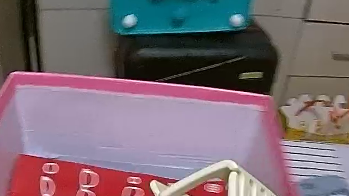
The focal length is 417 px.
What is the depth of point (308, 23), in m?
1.114
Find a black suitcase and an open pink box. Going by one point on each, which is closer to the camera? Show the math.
Black suitcase: at (202, 58), depth ≈ 85.9 cm
Open pink box: at (113, 117), depth ≈ 32.7 cm
Compare the depths: 32.7 < 85.9
Answer: open pink box
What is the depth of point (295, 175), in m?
0.416
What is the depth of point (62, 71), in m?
1.063
